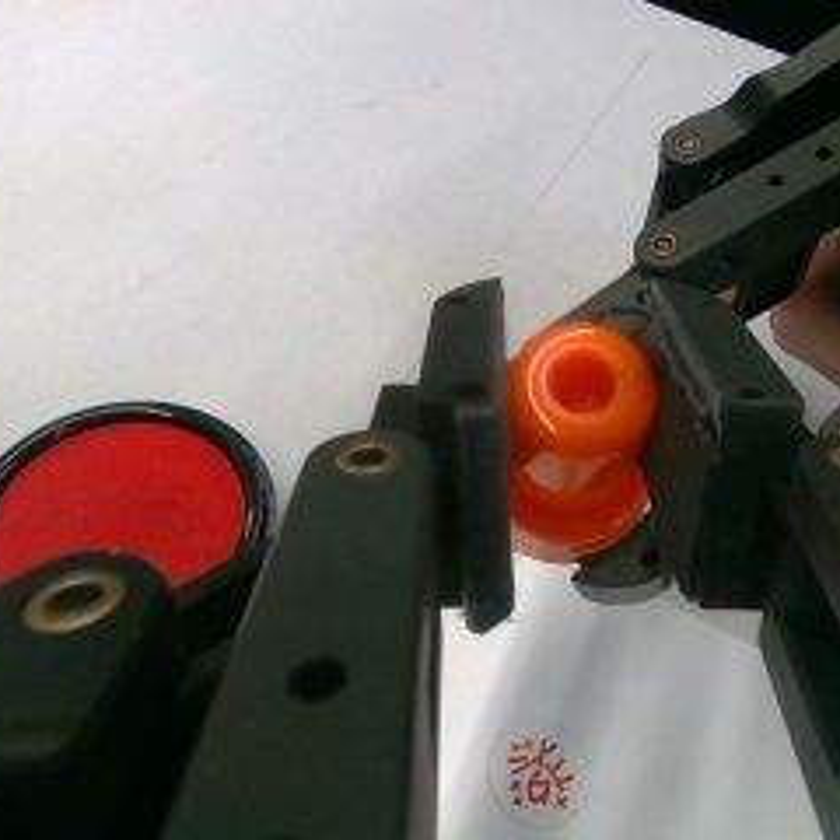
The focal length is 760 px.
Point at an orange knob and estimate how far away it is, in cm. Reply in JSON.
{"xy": [579, 390], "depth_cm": 10.6}
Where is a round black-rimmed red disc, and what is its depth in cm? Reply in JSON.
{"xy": [138, 481], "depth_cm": 18.3}
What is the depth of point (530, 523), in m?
0.110
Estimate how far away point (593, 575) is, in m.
0.118
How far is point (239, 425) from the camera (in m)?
0.212
